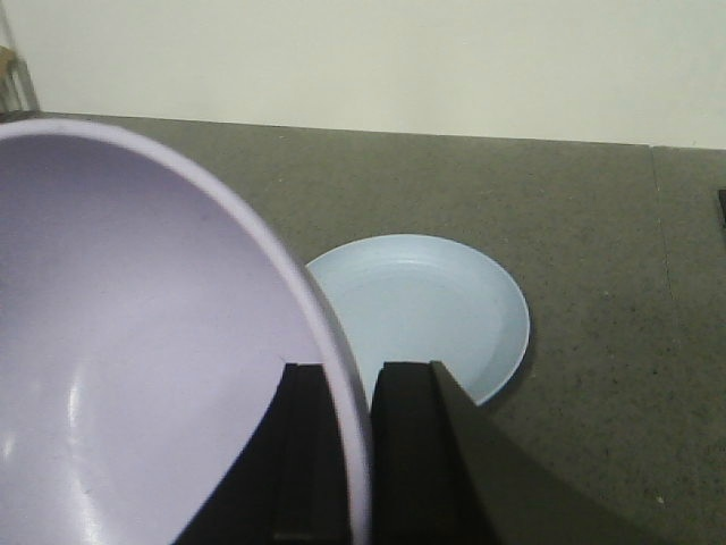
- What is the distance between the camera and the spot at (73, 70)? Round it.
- 93 centimeters.
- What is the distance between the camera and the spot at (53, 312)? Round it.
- 15 centimeters.
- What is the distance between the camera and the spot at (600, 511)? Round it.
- 7 centimeters.
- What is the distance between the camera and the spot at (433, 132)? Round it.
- 79 centimeters.
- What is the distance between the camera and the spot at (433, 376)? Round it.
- 11 centimeters.
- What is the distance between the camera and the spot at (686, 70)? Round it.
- 65 centimeters.
